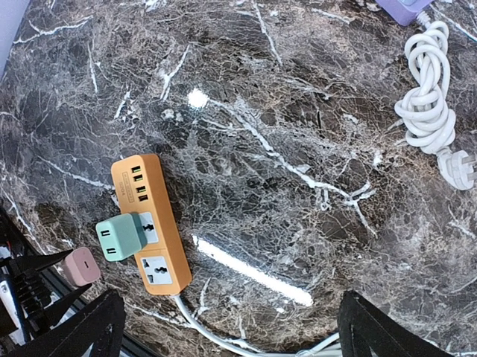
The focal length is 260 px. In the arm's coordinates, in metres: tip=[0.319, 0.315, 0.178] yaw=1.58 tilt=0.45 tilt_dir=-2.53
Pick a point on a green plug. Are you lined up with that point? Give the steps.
Green plug: pixel (121, 236)
Spot straight below the gripper: (276, 217)
Gap right in the image ~ -0.136 m
Gap up in the image ~ -0.012 m
Image right, in the arm's axes = (cos(yaw), sin(yaw)) = (cos(1.58), sin(1.58)) = (-0.009, 1.000)
Image up, in the arm's axes = (-sin(yaw), cos(yaw)) = (-1.000, -0.009)
Move = gap right * image right + gap up * image up = -0.136 * (-0.009, 1.000) + (-0.012) * (-1.000, -0.009) = (0.013, -0.136) m
Goal = tip + move = (0.319, 0.315) + (0.013, -0.136) = (0.332, 0.179) m
Distance to move = sqrt(0.013**2 + (-0.136)**2) = 0.137 m
Lined up (within 0.02 m)? 0.137 >= 0.02, so no
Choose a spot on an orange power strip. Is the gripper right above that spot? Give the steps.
Orange power strip: pixel (138, 178)
Spot straight below the gripper: (276, 217)
Gap right in the image ~ -0.141 m
Gap up in the image ~ 0.040 m
Image right, in the arm's axes = (cos(yaw), sin(yaw)) = (cos(1.58), sin(1.58)) = (-0.009, 1.000)
Image up, in the arm's axes = (-sin(yaw), cos(yaw)) = (-1.000, -0.009)
Move = gap right * image right + gap up * image up = -0.141 * (-0.009, 1.000) + 0.040 * (-1.000, -0.009) = (-0.039, -0.141) m
Goal = tip + move = (0.319, 0.315) + (-0.039, -0.141) = (0.280, 0.174) m
Distance to move = sqrt((-0.039)**2 + (-0.141)**2) = 0.146 m
Lined up (within 0.02 m)? 0.146 >= 0.02, so no
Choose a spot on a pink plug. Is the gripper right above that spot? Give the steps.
Pink plug: pixel (80, 267)
Spot straight below the gripper: (276, 217)
Gap right in the image ~ -0.207 m
Gap up in the image ~ -0.058 m
Image right, in the arm's axes = (cos(yaw), sin(yaw)) = (cos(1.58), sin(1.58)) = (-0.009, 1.000)
Image up, in the arm's axes = (-sin(yaw), cos(yaw)) = (-1.000, -0.009)
Move = gap right * image right + gap up * image up = -0.207 * (-0.009, 1.000) + (-0.058) * (-1.000, -0.009) = (0.060, -0.206) m
Goal = tip + move = (0.319, 0.315) + (0.060, -0.206) = (0.379, 0.109) m
Distance to move = sqrt(0.060**2 + (-0.206)**2) = 0.215 m
Lined up (within 0.02 m)? 0.215 >= 0.02, so no
